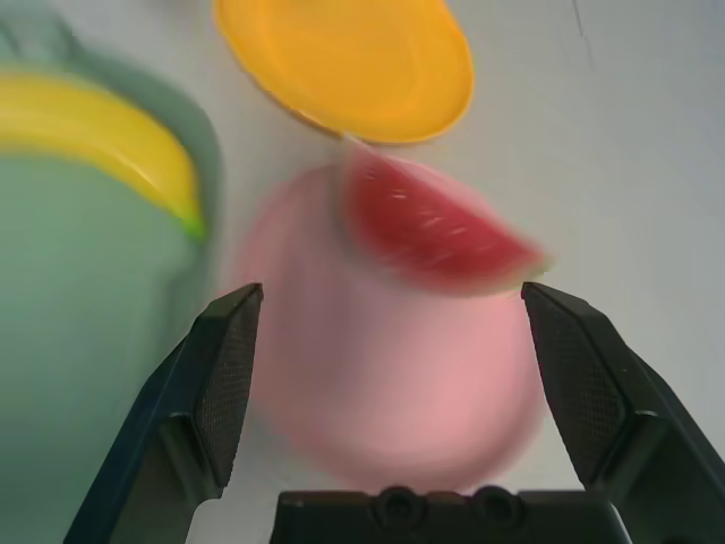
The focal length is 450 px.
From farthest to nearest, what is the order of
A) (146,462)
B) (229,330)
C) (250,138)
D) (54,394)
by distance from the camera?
(250,138)
(54,394)
(229,330)
(146,462)

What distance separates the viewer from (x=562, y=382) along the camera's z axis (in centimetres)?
10.0

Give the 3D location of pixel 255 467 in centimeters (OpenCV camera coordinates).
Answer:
(-4.6, 8.9, 20.2)

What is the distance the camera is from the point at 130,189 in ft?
0.741

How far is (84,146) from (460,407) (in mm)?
237

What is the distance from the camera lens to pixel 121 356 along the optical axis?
20.0 cm

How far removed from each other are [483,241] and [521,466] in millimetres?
133

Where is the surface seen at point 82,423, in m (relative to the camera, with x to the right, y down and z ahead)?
(-0.116, 0.064, 0.187)

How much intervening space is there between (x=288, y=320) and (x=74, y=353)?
0.314ft

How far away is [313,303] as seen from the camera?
0.764 ft

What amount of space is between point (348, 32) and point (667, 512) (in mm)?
338

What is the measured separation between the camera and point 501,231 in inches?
11.64

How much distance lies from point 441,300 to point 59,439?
0.197m

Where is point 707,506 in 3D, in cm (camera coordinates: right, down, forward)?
(5.1, 3.4, 6.5)

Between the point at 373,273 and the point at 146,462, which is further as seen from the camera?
the point at 373,273

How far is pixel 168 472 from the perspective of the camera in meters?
0.079

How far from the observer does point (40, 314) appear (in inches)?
7.71

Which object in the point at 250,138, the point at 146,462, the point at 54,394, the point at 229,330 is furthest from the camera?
the point at 250,138

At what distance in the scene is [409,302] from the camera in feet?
0.833

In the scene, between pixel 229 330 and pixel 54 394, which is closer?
pixel 229 330

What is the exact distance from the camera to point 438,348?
0.820 feet

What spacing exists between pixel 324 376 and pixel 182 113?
6.63 inches

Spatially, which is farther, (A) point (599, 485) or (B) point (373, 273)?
(B) point (373, 273)
